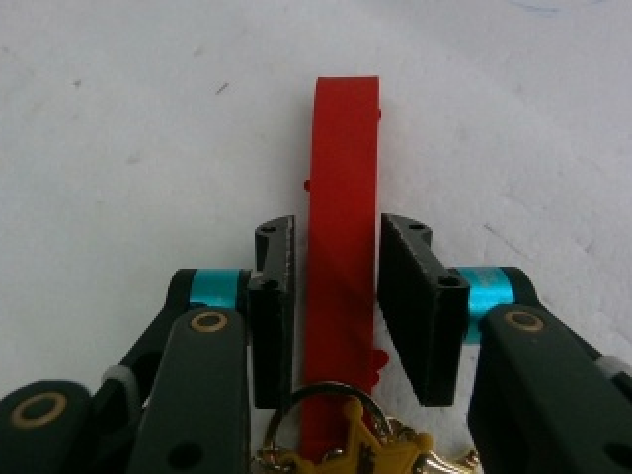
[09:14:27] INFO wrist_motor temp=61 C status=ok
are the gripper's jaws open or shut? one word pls open
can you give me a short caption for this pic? a black gripper reaches around a long red strip with a metal ring and a yellow crown charm near its end.
How far into the scene is point (346, 291), counting from the camera? Tell me briefly. Close to 0.090 meters.
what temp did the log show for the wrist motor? 61 c
For the red tag at (344, 178) and point (216, 184), which is farther from the camera? Tell me briefly. Point (216, 184).
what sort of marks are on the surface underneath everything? it's a pale whitish surface with a few small dark specks and faint scratches.
